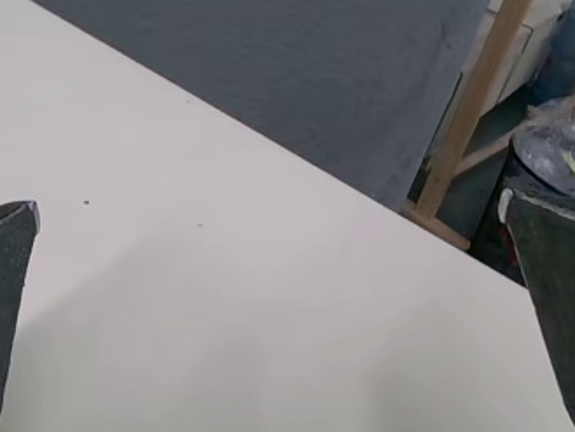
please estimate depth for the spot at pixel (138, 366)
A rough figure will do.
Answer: I'd estimate 13 cm.
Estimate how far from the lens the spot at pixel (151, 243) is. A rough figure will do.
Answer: About 15 cm.
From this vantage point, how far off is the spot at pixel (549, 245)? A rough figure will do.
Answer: 10 cm from the camera.
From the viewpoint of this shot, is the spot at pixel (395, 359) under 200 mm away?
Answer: Yes
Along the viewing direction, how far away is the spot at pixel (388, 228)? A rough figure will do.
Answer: It's about 18 cm away.
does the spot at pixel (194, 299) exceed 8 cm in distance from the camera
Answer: Yes
